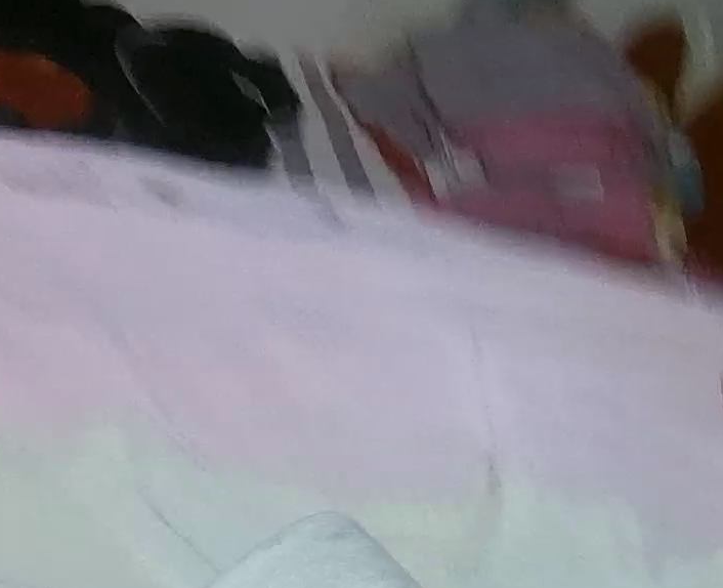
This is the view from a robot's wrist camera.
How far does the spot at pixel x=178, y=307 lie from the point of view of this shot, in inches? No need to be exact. Its depth is about 12 in.
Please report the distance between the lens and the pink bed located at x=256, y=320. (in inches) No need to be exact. Roughly 13 in from the viewpoint.
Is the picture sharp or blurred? Blurred
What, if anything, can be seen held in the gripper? Nothing can be seen held
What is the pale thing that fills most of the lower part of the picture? It looks like a pale pink and whitish cloth or sheet spread over a surface.
